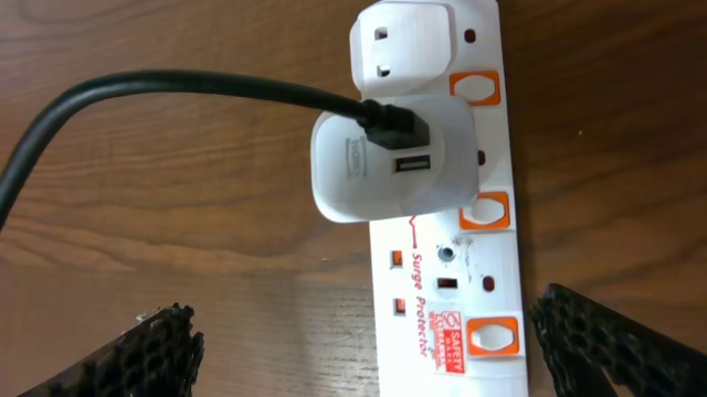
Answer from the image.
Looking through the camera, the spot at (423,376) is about 0.161 metres away.
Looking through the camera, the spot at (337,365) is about 0.206 metres away.
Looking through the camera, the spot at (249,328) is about 0.229 metres away.
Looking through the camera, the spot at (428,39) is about 0.159 metres away.
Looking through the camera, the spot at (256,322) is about 0.227 metres away.
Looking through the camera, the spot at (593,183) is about 0.160 metres away.
